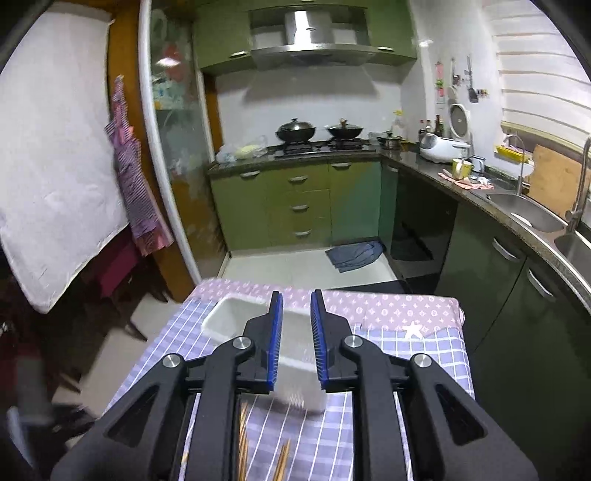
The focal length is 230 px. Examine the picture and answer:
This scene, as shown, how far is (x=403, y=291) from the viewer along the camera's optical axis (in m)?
1.38

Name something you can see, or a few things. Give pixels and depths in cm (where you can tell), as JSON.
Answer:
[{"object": "glass door", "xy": [174, 148]}, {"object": "holder", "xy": [236, 315], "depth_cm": 26.4}, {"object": "sink", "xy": [525, 215]}]

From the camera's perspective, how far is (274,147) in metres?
1.91

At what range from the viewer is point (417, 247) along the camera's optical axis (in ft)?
3.81

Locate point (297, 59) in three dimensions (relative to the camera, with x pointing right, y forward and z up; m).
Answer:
(0.035, 1.354, 1.453)

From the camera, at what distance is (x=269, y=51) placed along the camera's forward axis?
1182 mm

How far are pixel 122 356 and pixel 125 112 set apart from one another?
1481 mm

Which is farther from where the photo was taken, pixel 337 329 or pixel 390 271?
pixel 390 271

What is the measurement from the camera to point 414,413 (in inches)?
1.86

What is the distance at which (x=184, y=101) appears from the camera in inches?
46.43

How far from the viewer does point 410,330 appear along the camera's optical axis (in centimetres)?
35.3

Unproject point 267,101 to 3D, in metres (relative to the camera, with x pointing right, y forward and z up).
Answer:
(-0.226, 1.729, 1.258)

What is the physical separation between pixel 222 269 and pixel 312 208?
862mm

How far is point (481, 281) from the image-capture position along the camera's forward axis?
0.61 meters

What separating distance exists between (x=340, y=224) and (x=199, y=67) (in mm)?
1702

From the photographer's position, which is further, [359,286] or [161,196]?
[359,286]

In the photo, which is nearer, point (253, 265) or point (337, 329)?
point (337, 329)

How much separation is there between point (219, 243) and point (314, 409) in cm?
167.6
